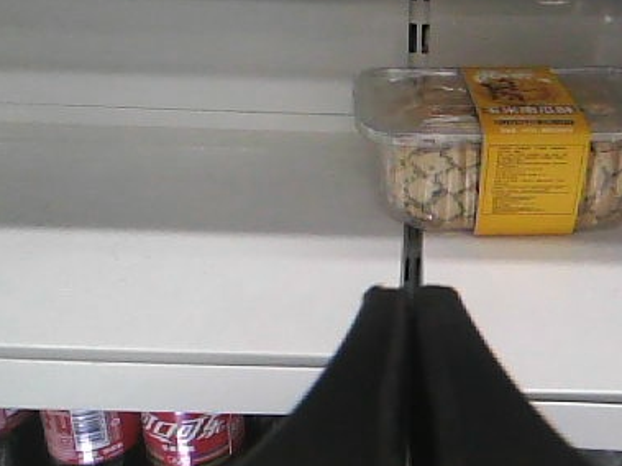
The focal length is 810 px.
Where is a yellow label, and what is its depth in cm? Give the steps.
Pixel: (535, 127)
Opposite edges: (483, 150), (588, 150)
Size in the image = 588 − 483 = 105 px
True size ≈ 7.1 cm
Distance = focal length × true size / size in the image = 810 × 7.1 / 105 = 54.8 cm
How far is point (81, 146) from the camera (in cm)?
72.9
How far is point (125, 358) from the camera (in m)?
0.465
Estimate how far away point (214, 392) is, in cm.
45.9
